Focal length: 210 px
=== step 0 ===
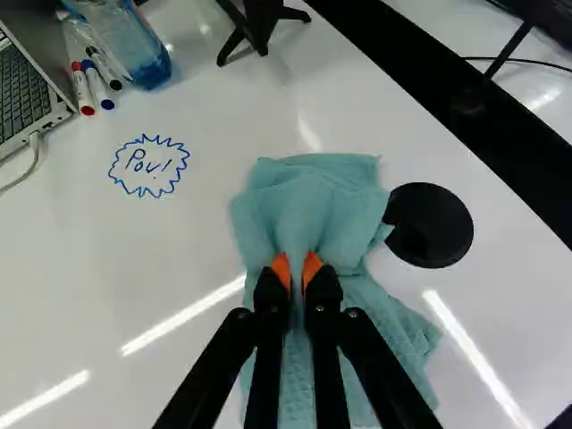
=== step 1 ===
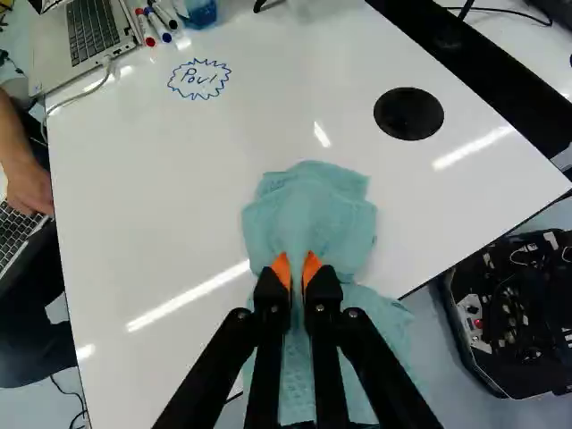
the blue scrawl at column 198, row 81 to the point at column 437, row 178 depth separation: 3.7 inches
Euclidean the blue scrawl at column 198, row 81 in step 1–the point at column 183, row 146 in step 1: 5.1 inches
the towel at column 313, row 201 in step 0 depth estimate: 8.1 inches
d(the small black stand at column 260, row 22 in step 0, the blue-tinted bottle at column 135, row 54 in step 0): 6.8 inches
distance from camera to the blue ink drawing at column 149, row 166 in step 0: 10.7 inches
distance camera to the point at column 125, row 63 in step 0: 10.5 inches
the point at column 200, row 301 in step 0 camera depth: 8.5 inches
